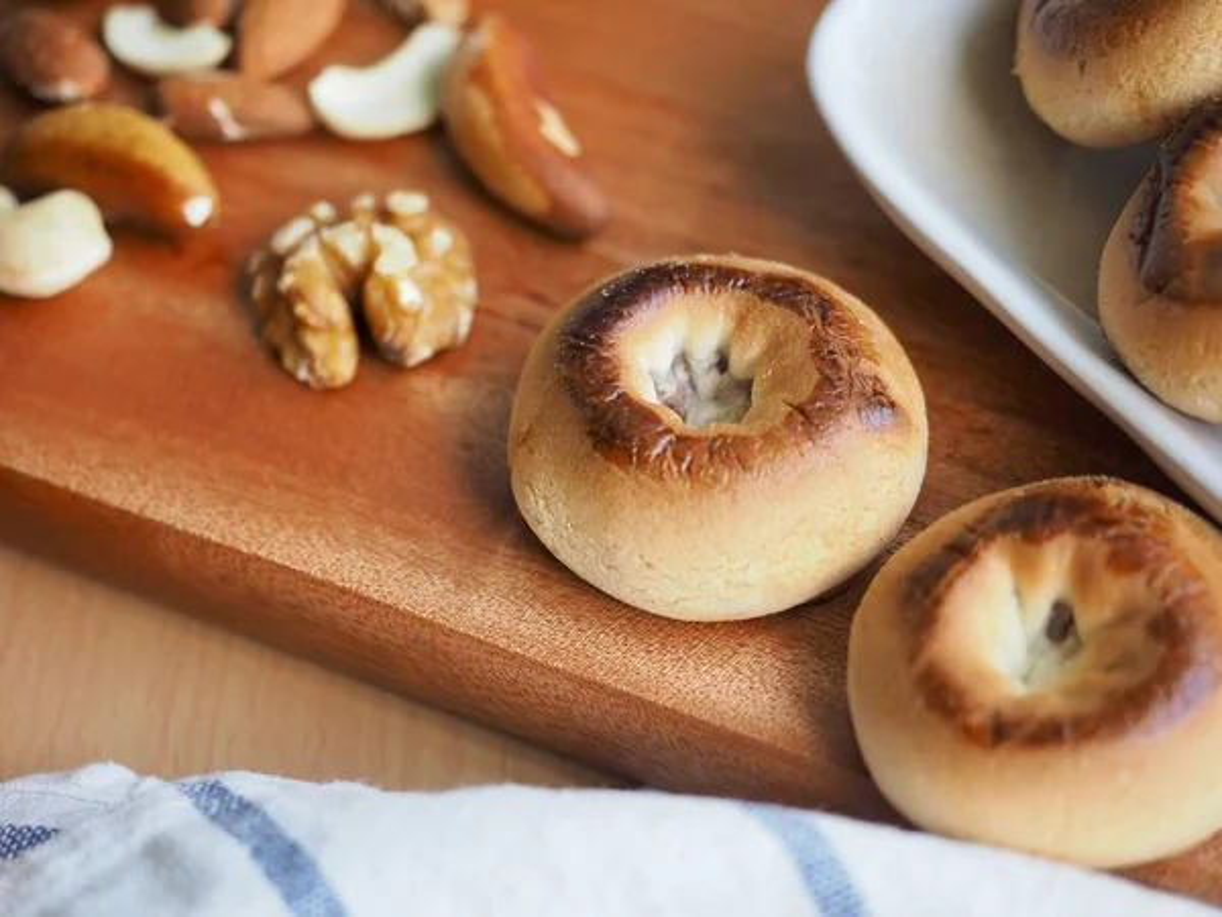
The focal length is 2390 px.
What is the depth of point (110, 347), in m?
0.301
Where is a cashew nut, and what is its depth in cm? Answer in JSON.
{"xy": [387, 88], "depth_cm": 33.0}
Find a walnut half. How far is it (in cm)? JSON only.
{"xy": [367, 274], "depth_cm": 29.9}
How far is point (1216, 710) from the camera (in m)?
0.243
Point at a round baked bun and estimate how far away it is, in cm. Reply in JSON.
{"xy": [717, 437], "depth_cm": 26.4}
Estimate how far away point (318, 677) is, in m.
0.288
